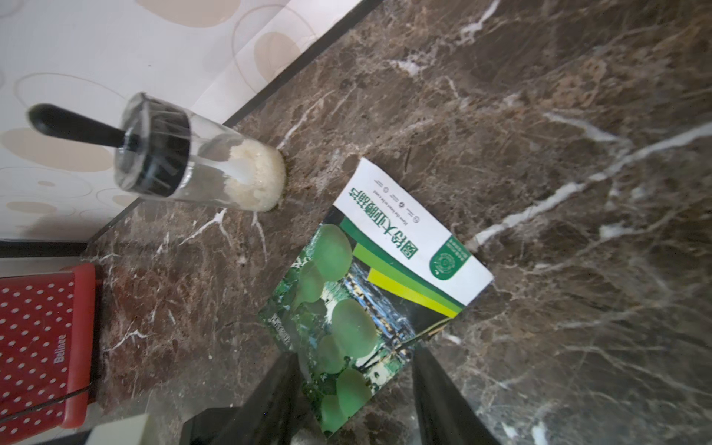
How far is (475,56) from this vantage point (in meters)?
0.158

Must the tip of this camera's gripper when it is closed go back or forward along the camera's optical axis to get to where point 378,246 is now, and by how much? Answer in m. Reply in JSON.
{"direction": "forward", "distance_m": 0.085}

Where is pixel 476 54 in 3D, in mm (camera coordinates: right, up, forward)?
(77, 99, 158)

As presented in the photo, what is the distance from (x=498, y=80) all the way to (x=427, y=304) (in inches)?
5.34

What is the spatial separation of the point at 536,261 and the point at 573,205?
0.031 meters

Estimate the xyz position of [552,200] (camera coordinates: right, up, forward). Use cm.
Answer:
(10.4, 1.0, 13.1)

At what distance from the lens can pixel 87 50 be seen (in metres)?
0.245

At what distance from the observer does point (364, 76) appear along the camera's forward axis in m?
0.203

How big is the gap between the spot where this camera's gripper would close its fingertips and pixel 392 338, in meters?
0.084

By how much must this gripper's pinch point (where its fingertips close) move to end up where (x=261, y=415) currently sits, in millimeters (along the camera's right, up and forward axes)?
(-24, 4, -32)

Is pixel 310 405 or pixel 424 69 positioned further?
pixel 310 405

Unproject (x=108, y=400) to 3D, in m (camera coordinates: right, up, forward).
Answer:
(-0.436, -0.296, 0.440)

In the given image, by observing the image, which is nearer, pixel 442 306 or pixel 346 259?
pixel 442 306

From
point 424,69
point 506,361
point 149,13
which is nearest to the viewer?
point 506,361

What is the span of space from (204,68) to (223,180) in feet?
0.588

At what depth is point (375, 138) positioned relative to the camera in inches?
7.60

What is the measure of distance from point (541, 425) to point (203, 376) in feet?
1.069

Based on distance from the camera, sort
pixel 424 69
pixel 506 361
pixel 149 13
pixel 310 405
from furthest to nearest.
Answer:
pixel 149 13, pixel 310 405, pixel 424 69, pixel 506 361

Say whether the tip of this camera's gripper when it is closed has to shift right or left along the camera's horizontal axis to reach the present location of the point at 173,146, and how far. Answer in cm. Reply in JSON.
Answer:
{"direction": "left", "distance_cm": 11.8}

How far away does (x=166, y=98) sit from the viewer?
0.311m

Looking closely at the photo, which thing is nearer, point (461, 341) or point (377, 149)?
point (461, 341)

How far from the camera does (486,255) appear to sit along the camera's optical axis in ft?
0.479

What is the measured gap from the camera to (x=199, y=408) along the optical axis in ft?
0.947

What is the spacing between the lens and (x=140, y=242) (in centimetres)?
41.9

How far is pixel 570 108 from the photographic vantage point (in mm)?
130

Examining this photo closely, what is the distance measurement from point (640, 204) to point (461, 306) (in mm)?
94

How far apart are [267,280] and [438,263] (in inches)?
6.52
